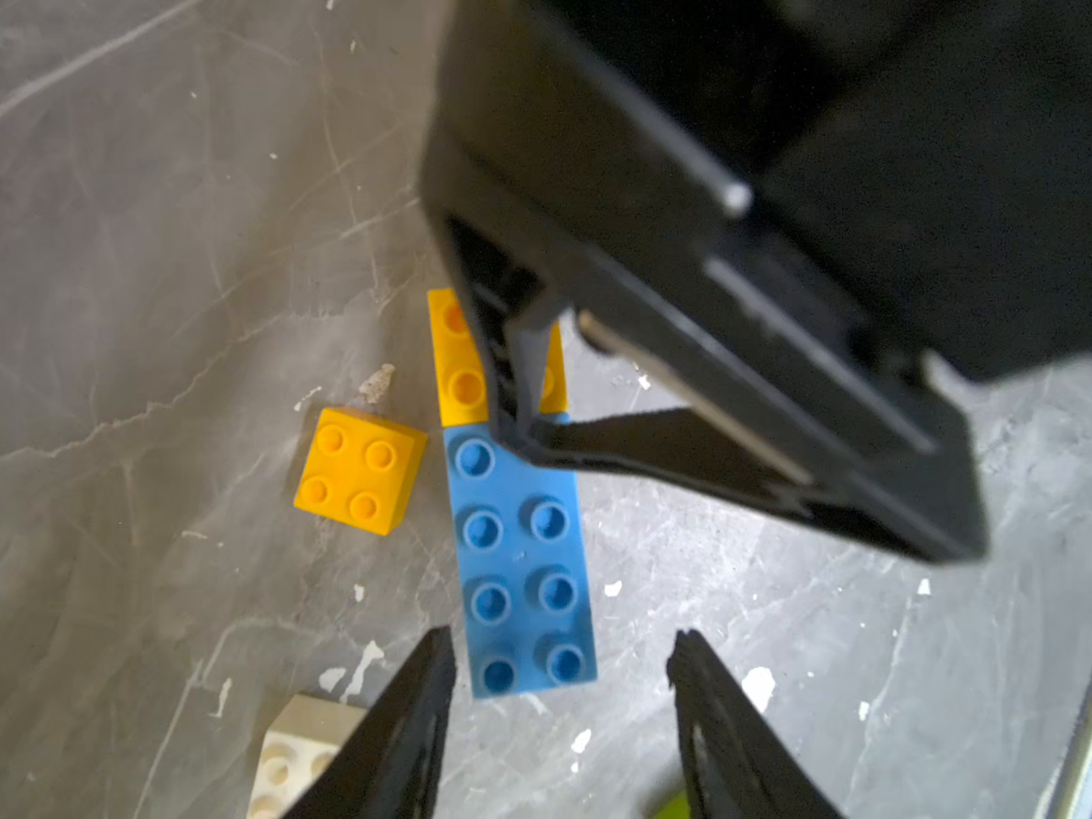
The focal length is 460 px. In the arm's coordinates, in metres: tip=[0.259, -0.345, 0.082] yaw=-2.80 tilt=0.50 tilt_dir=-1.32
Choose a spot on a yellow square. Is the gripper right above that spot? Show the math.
Yellow square: at (363, 462)
Going straight down, the gripper lands at: (544, 550)
Gap right in the image ≈ -0.059 m
Gap up in the image ≈ 0.033 m
Image right, in the arm's axes = (cos(yaw), sin(yaw)) = (cos(-2.80), sin(-2.80)) = (-0.942, -0.335)
Image up, in the arm's axes = (-sin(yaw), cos(yaw)) = (0.335, -0.942)
Move = gap right × image right + gap up × image up = -0.059 × (-0.942, -0.335) + 0.033 × (0.335, -0.942) = (0.067, -0.011) m
Target = tip + move = (0.259, -0.345) + (0.067, -0.011) = (0.326, -0.356) m
Distance to move = √(0.067² + (-0.011)²) = 0.068 m
Lined up (within 0.02 m)? 0.068 ≥ 0.02, so no
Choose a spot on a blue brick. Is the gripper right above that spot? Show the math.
Blue brick: at (522, 567)
Going straight down, the gripper lands at: (544, 550)
Gap right in the image ≈ -0.007 m
Gap up in the image ≈ 0.013 m (measured in the arm's xy plane; from this camera angle, the point appears below the landing spot)
Image right, in the arm's axes = (cos(yaw), sin(yaw)) = (cos(-2.80), sin(-2.80)) = (-0.942, -0.335)
Image up, in the arm's axes = (-sin(yaw), cos(yaw)) = (0.335, -0.942)
Move = gap right × image right + gap up × image up = -0.007 × (-0.942, -0.335) + 0.013 × (0.335, -0.942) = (0.011, -0.010) m
Target = tip + move = (0.259, -0.345) + (0.011, -0.010) = (0.270, -0.355) m
Distance to move = √(0.011² + (-0.010)²) = 0.015 m
Lined up (within 0.02 m)? 0.015 < 0.02, so yes
